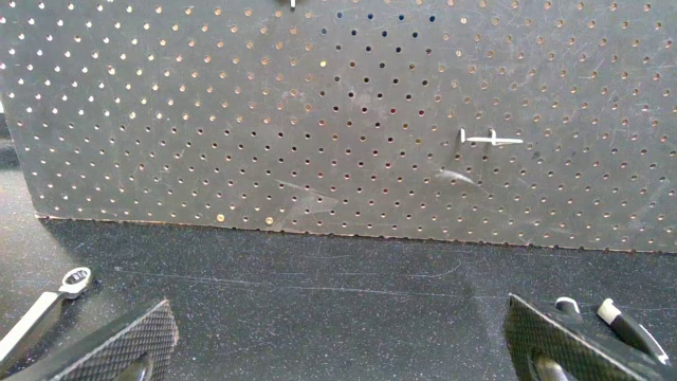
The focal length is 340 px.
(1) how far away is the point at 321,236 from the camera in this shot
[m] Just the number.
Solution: 0.365
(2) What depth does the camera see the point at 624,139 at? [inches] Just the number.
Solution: 12.2
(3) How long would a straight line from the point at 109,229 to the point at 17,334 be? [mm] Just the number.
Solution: 137
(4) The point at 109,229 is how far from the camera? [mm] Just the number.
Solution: 364
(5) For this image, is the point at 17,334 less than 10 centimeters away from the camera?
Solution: no
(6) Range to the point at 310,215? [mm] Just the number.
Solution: 359
